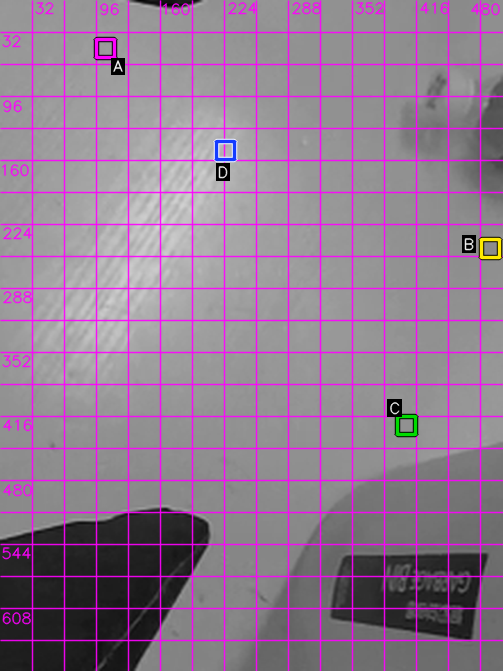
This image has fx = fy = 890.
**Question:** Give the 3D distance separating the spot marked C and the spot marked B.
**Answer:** around 12 centimetres

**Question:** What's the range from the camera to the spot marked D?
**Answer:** around 48 centimetres

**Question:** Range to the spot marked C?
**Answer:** around 48 centimetres

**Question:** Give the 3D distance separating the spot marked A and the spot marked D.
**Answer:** around 8 centimetres

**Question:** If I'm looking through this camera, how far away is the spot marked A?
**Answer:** around 46 centimetres

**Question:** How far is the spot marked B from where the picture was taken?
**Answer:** around 52 centimetres

